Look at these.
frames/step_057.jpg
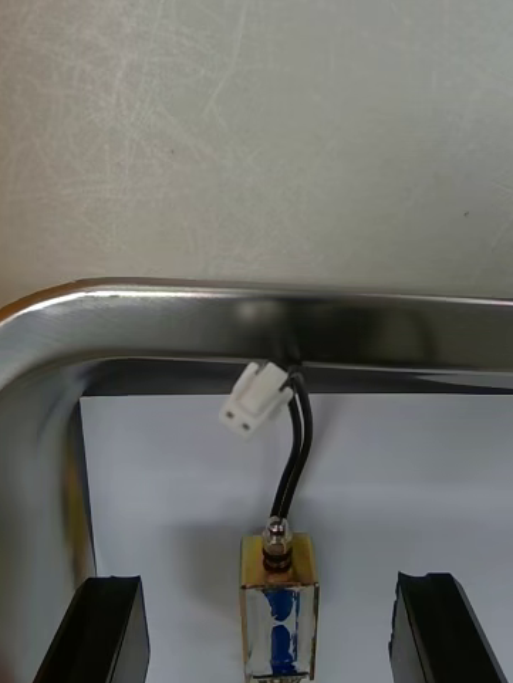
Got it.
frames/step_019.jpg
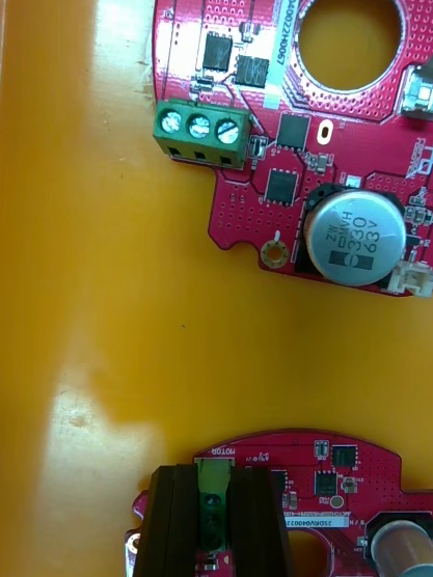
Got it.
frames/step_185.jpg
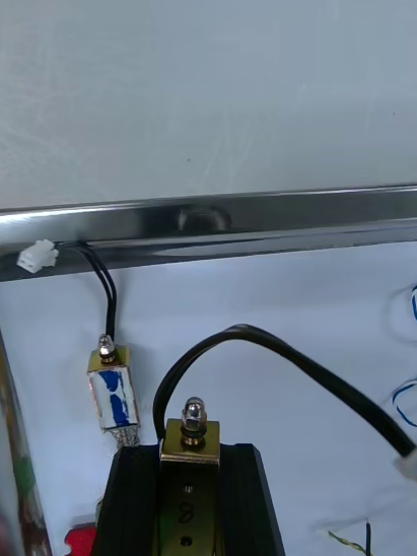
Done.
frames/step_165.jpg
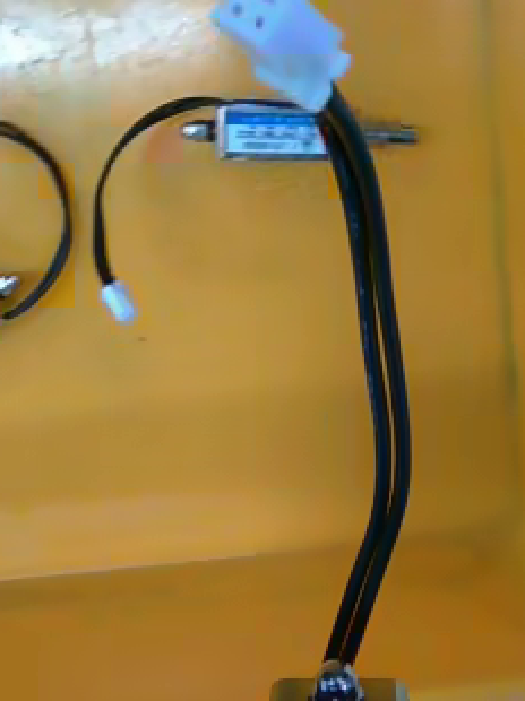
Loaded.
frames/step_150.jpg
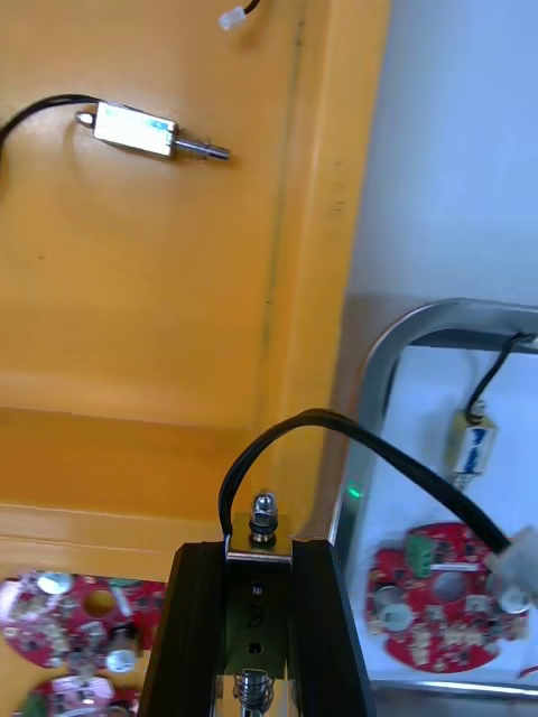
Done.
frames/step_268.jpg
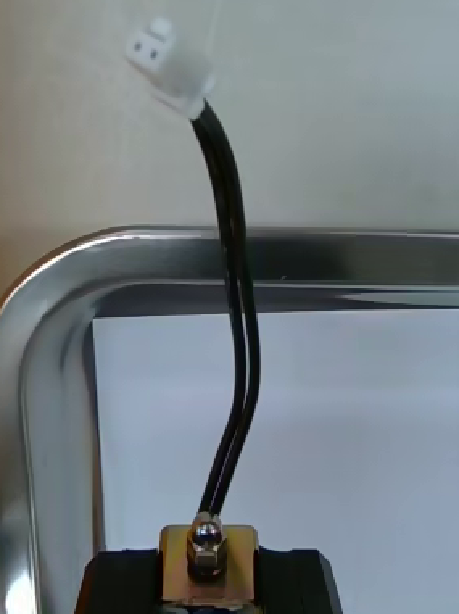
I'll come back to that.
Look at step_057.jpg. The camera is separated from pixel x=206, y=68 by 10.3 cm.
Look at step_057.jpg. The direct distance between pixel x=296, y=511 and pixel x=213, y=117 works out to 8.4 cm.
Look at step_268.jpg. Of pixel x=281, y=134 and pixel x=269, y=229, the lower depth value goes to pixel x=269, y=229.
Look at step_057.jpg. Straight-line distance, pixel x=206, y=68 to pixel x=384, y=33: 3.4 cm.
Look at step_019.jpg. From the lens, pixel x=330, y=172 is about 8.0 cm away.
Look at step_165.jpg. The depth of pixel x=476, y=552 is 27.0 cm.
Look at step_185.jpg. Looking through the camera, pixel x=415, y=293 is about 16.8 cm away.
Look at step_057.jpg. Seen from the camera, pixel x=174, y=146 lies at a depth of 10.7 cm.
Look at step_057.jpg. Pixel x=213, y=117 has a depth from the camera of 10.5 cm.
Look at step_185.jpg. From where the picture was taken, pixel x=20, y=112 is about 13.3 cm away.
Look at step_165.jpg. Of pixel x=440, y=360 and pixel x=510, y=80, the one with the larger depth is pixel x=440, y=360.
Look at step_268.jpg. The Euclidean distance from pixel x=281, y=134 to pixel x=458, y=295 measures 6.3 cm.
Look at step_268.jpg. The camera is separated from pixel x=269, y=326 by 16.8 cm.
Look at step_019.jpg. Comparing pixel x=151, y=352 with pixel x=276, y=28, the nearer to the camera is pixel x=276, y=28.
